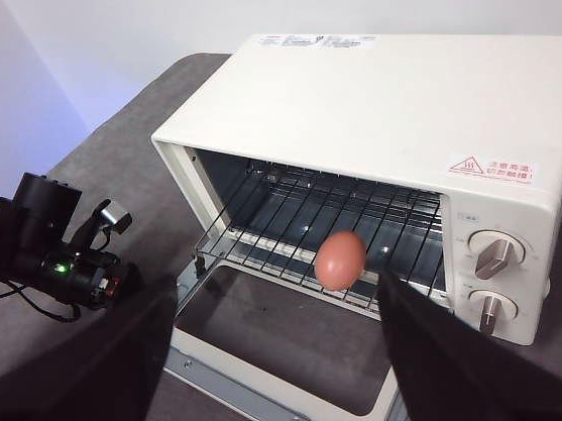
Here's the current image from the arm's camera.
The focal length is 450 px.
<question>If you traced a finger across the picture starting from its right side, would it hit the egg @ (x=341, y=256) after the red warning triangle sign?</question>
<answer>yes</answer>
<question>Moving leftward in the image from the egg @ (x=341, y=256), is the gripper heading away from or toward the red warning triangle sign?</question>
<answer>away from</answer>
